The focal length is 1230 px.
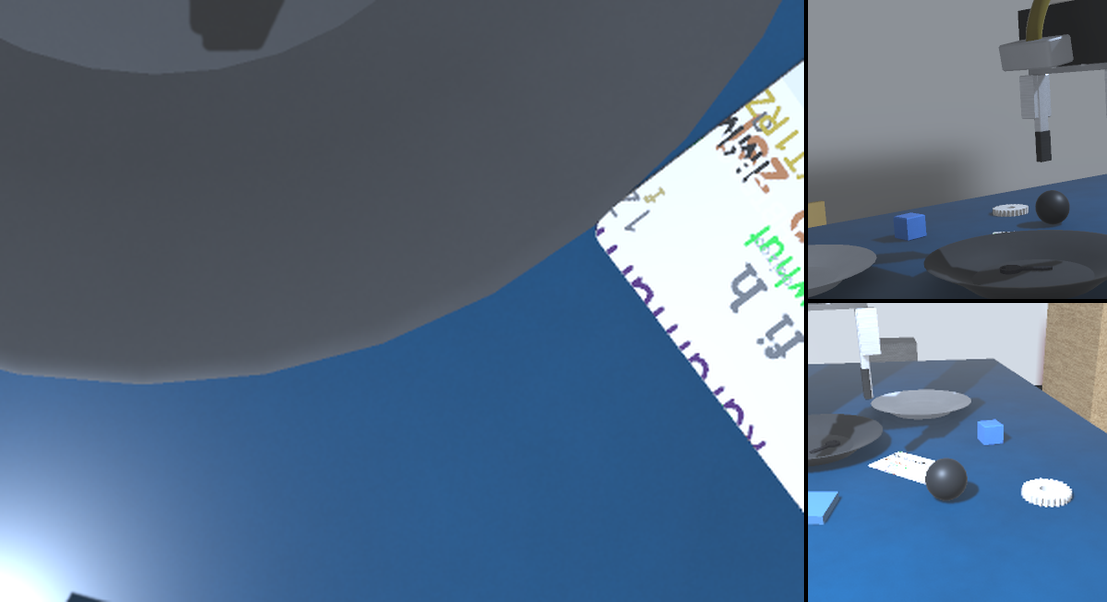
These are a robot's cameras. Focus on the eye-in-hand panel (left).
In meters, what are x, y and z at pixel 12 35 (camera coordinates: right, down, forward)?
(-0.052, -0.035, 0.161)

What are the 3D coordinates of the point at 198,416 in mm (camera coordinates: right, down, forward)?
(-30, 17, 179)

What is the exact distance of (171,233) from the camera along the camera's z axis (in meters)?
0.159

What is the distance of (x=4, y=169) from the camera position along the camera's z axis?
158mm

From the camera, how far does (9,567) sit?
0.181 meters

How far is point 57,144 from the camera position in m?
0.160

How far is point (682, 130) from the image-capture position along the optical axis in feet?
0.501

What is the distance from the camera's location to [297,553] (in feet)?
0.604

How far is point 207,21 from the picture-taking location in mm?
163

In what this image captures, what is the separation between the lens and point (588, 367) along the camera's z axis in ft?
0.596

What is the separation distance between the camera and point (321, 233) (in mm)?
158
